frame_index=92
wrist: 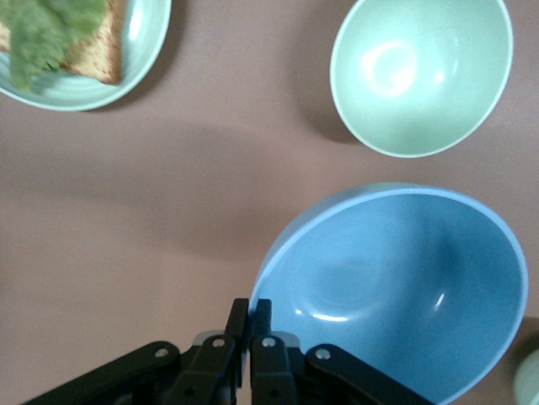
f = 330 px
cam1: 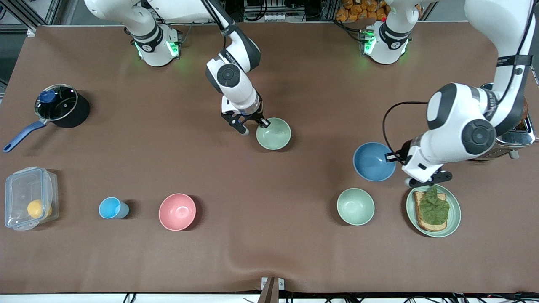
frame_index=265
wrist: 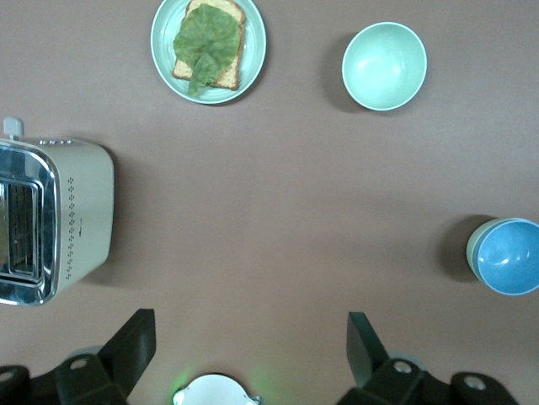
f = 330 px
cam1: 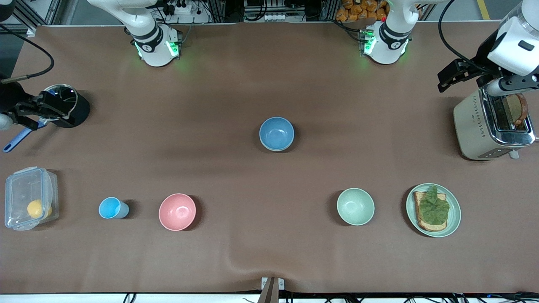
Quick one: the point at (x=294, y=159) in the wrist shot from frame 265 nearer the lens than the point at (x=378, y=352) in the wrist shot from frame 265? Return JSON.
{"estimate": false}
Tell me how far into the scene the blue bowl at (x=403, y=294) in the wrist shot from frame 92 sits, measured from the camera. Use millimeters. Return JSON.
{"estimate_mm": 197}
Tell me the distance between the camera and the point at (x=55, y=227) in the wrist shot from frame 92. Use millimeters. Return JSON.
{"estimate_mm": 348}
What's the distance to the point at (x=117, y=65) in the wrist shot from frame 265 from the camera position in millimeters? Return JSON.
{"estimate_mm": 593}
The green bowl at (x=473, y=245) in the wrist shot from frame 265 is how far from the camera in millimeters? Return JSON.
{"estimate_mm": 583}
